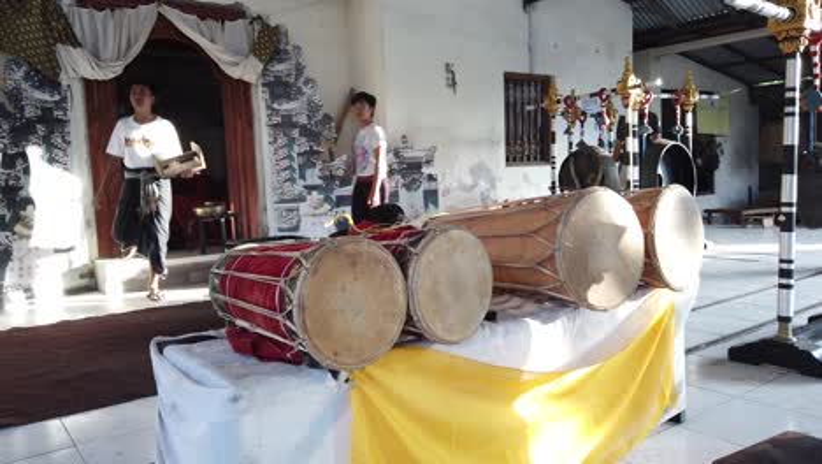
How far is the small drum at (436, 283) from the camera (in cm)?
144.8
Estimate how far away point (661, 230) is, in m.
1.95
